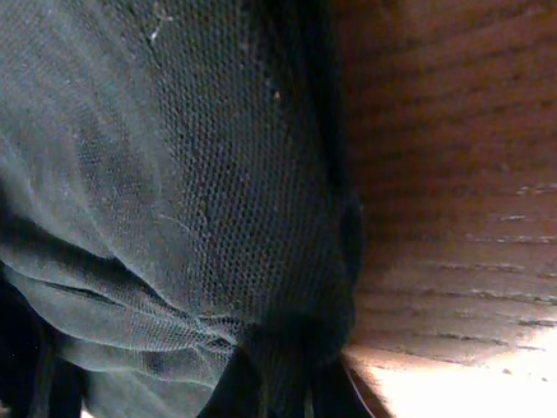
Comparing point (54, 144) with point (125, 144), the nearer to the camera is point (125, 144).
The distance between the lens and point (140, 154) is 9 cm.
The range from the camera to point (177, 221) is 8 cm.
As far as I can tell, point (273, 260) is 7 cm from the camera.
